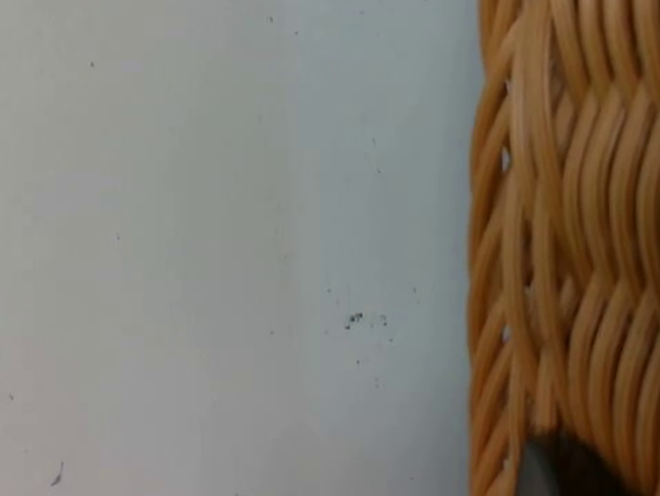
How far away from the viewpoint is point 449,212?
0.947 ft

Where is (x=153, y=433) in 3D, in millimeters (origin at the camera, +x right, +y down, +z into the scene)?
(-48, 50, 227)

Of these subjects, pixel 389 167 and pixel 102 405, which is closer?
pixel 102 405

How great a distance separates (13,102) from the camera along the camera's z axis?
19.7cm

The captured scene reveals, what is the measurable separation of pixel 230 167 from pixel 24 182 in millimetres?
59

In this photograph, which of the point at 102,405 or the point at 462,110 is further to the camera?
the point at 462,110

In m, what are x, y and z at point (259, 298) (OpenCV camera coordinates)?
(-0.021, 0.015, 0.247)

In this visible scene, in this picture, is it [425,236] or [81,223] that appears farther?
[425,236]

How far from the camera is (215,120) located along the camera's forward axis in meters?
0.232

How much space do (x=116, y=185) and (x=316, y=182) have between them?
0.066m

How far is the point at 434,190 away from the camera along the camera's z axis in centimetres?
28.3

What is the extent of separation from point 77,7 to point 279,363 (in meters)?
0.114

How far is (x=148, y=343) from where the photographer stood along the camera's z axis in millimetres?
224

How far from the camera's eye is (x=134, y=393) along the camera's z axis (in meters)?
0.223

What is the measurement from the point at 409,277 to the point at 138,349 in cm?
9.9

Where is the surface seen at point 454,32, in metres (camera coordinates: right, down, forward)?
(0.041, -0.071, 0.283)

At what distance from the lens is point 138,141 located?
0.218 m

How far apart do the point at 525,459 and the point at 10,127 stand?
0.465 feet

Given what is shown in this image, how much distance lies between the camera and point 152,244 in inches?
8.77

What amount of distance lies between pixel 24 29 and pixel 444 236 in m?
0.150

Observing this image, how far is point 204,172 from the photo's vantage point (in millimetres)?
231
